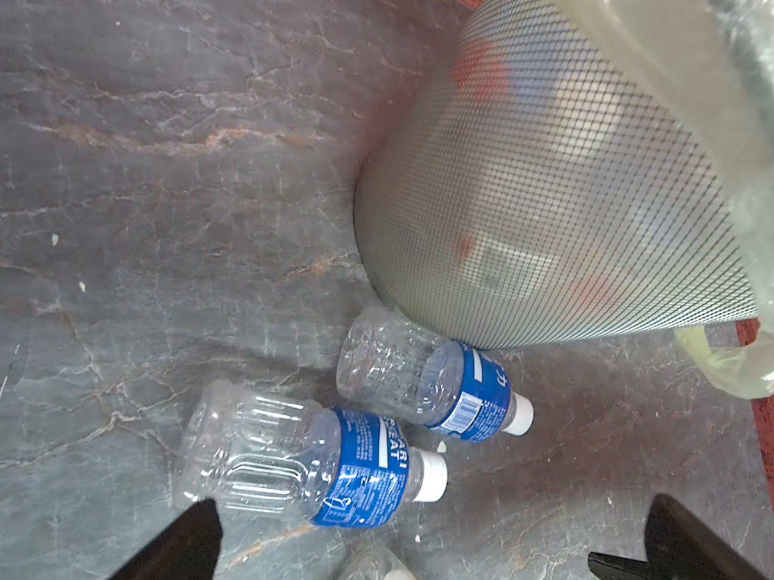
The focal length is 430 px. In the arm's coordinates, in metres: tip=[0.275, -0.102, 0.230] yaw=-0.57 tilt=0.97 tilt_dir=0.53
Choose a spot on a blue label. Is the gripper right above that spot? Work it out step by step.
Blue label: at (362, 504)
Going straight down, the gripper lands at: (254, 482)
Gap right in the picture ≈ 0.063 m
Gap up in the picture ≈ -0.013 m
Picture right, in the arm's axes = (cos(yaw), sin(yaw)) = (cos(-0.57), sin(-0.57)) = (0.842, -0.540)
Picture up, in the arm's axes = (-sin(yaw), cos(yaw)) = (0.540, 0.842)
Move = gap right * picture right + gap up * picture up = 0.063 * (0.842, -0.540) + (-0.013) * (0.540, 0.842) = (0.046, -0.045) m
Target = tip + move = (0.275, -0.102) + (0.046, -0.045) = (0.321, -0.147) m
Distance to move = sqrt(0.046^2 + (-0.045)^2) = 0.064 m
Lined up (within 0.02 m)? 0.064 >= 0.02, so no
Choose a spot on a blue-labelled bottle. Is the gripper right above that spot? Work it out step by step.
Blue-labelled bottle: at (418, 378)
Going straight down, the gripper lands at: (254, 482)
Gap right in the picture ≈ 0.101 m
Gap up in the picture ≈ 0.056 m
Picture right, in the arm's axes = (cos(yaw), sin(yaw)) = (cos(-0.57), sin(-0.57)) = (0.842, -0.540)
Picture up, in the arm's axes = (-sin(yaw), cos(yaw)) = (0.540, 0.842)
Move = gap right * picture right + gap up * picture up = 0.101 * (0.842, -0.540) + 0.056 * (0.540, 0.842) = (0.115, -0.007) m
Target = tip + move = (0.275, -0.102) + (0.115, -0.007) = (0.390, -0.109) m
Distance to move = sqrt(0.115^2 + (-0.007)^2) = 0.115 m
Lined up (within 0.02 m)? 0.115 >= 0.02, so no
